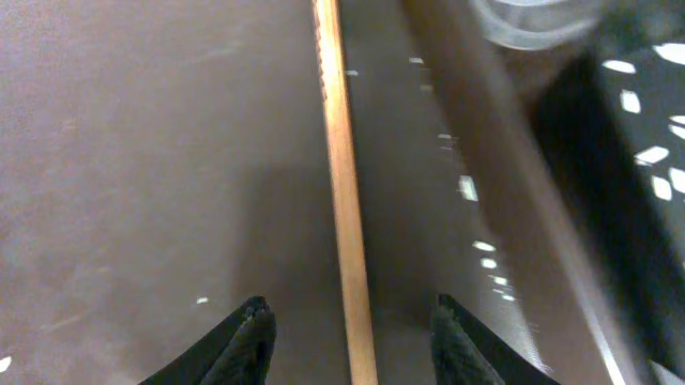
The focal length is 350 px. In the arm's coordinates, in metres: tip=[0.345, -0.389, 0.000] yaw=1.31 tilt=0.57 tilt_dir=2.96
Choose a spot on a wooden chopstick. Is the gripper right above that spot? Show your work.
Wooden chopstick: at (340, 160)
Where the gripper would land: (341, 313)
Gap right in the image ≈ -0.001 m
Gap up in the image ≈ 0.044 m
Image right, in the arm's axes = (cos(yaw), sin(yaw)) = (cos(1.31), sin(1.31)) = (0.258, 0.966)
Image up, in the arm's axes = (-sin(yaw), cos(yaw)) = (-0.966, 0.258)
Move = gap right × image right + gap up × image up = -0.001 × (0.258, 0.966) + 0.044 × (-0.966, 0.258) = (-0.043, 0.010) m
Goal = tip + move = (0.345, -0.389) + (-0.043, 0.010) = (0.302, -0.379) m
Distance to move = √((-0.043)² + 0.010²) = 0.044 m
Lined up (within 0.02 m)? 0.044 ≥ 0.02, so no
